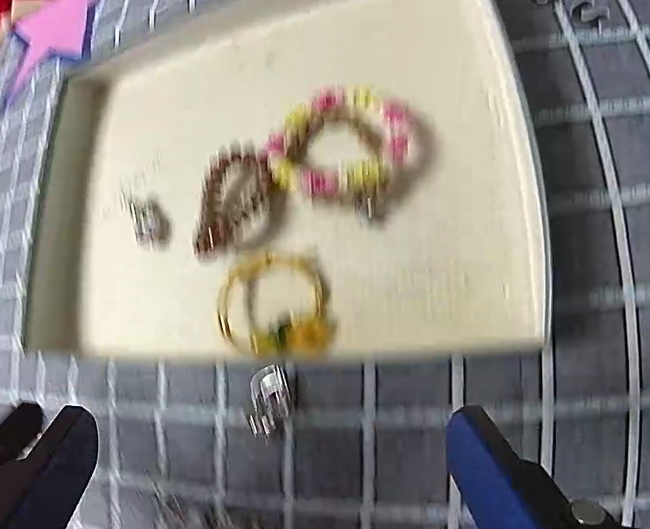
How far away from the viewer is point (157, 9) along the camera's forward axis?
33.8 cm

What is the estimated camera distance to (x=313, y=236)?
0.239 m

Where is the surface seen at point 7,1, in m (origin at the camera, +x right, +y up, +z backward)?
(-0.679, 0.597, -0.796)

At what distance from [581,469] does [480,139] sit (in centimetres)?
15.4

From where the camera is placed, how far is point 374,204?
0.727 feet

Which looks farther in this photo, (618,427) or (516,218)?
(516,218)

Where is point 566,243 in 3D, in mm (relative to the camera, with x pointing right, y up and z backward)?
(106, 10, -195)

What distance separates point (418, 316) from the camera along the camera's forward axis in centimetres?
21.2

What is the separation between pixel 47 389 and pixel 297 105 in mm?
253

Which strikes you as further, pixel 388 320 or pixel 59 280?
pixel 59 280

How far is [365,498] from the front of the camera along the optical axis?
204 mm

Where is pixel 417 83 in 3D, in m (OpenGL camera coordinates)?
(0.049, 0.093, -0.237)

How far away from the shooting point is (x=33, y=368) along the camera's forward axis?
0.307m

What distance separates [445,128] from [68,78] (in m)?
0.276

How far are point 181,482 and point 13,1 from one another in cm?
107.3

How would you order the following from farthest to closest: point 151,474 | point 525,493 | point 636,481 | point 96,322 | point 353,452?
point 96,322 > point 151,474 > point 353,452 > point 636,481 > point 525,493

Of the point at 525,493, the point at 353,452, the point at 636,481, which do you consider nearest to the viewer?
the point at 525,493

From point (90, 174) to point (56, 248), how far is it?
2.36 inches

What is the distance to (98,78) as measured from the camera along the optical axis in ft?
1.064

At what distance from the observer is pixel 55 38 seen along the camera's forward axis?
0.403 m

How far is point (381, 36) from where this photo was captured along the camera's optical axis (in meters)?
0.250

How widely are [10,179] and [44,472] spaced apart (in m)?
0.393

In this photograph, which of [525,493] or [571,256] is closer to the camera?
[525,493]
